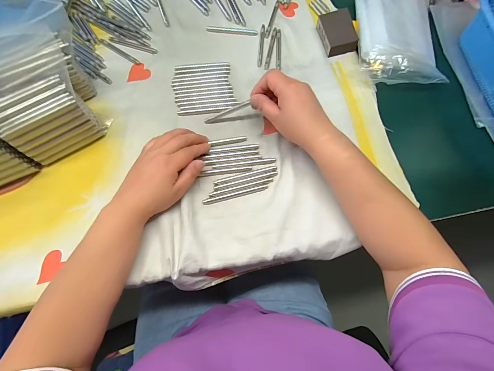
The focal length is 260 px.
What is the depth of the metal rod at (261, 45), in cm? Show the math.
Opposite edges: (263, 24), (259, 67)
Real span ≈ 7.7 cm
Span in pixels = √((263 − 259)² + (67 − 24)²) = 43 px
Depth = focal length × real span ÷ span in pixels = 260 × 7.7 ÷ 43 = 46.6 cm
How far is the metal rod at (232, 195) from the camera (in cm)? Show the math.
Opposite edges: (202, 203), (268, 187)
Real span ≈ 9.6 cm
Span in pixels = √((268 − 202)² + (203 − 187)²) = 68 px
Depth = focal length × real span ÷ span in pixels = 260 × 9.6 ÷ 68 = 36.7 cm
